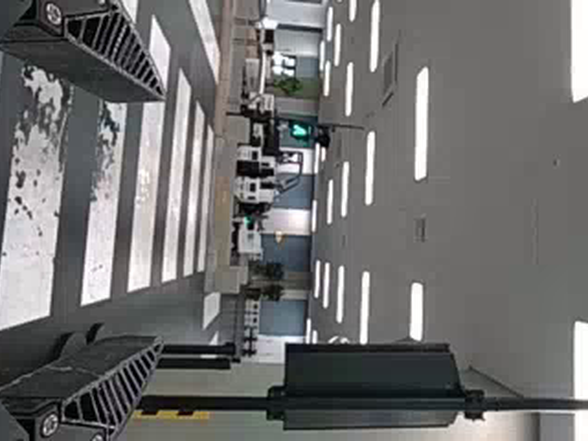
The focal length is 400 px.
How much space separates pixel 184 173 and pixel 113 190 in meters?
1.973

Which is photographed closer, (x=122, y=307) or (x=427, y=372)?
(x=427, y=372)

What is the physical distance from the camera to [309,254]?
44.180 ft

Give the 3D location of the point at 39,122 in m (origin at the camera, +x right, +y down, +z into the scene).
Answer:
(-1.165, -0.451, 1.856)

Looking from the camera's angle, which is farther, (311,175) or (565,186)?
(311,175)

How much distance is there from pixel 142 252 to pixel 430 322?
2.782 metres

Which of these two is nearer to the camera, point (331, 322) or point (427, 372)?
point (427, 372)

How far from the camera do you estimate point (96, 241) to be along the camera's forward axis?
248.5 cm

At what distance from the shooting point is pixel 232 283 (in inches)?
266.69

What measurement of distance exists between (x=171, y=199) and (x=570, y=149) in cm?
345.7

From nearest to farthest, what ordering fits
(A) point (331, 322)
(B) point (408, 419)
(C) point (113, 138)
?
(B) point (408, 419) → (C) point (113, 138) → (A) point (331, 322)

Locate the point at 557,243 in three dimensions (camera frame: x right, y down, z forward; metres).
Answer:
(1.505, 0.132, 2.195)

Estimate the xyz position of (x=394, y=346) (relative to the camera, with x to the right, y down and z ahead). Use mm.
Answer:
(425, 536, 1672)

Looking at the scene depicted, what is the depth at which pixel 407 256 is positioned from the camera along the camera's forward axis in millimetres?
4674

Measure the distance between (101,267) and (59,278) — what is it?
0.486 metres

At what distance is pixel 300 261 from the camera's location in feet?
44.229

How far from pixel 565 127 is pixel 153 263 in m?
3.315

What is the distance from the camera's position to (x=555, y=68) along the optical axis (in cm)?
227.9

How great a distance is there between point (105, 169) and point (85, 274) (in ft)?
2.206

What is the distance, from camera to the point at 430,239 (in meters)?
4.002

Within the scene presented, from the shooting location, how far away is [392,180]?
542.2cm

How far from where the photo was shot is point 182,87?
4356 millimetres

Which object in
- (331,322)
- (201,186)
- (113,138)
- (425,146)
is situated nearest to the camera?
(113,138)
